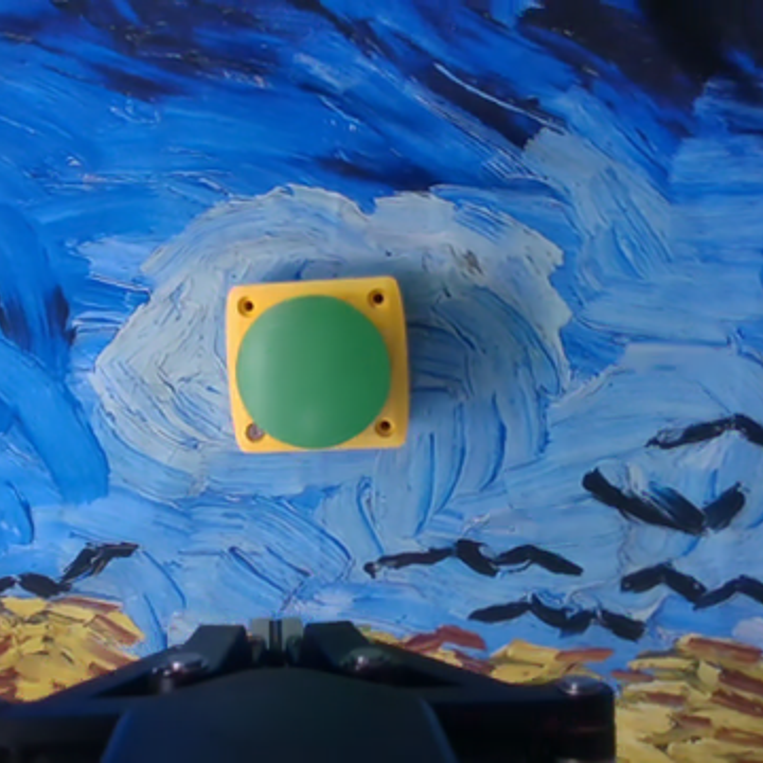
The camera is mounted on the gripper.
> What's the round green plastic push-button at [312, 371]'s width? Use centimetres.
5.8 centimetres
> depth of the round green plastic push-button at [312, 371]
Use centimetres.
36.2 centimetres
